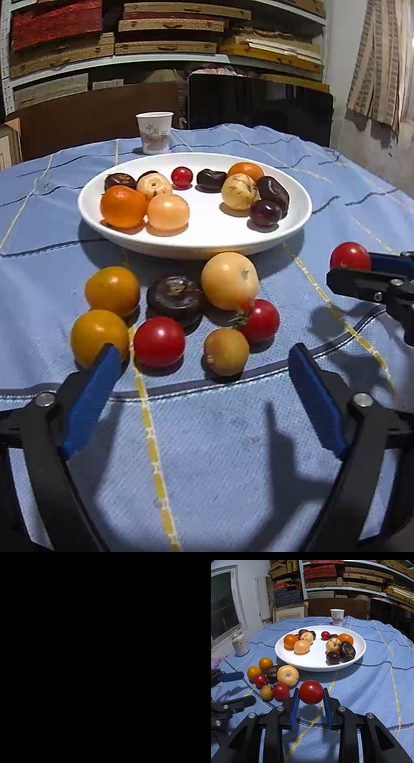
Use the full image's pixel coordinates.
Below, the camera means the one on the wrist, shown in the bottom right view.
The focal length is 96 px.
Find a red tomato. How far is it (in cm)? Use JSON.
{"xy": [311, 692], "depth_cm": 10.4}
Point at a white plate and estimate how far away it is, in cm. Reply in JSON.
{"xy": [360, 652], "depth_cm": 20.4}
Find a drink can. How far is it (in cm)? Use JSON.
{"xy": [240, 646], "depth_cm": 30.0}
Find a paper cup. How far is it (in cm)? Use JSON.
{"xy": [337, 617], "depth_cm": 42.3}
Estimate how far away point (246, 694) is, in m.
0.177
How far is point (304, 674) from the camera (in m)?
0.212
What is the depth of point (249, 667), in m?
0.199
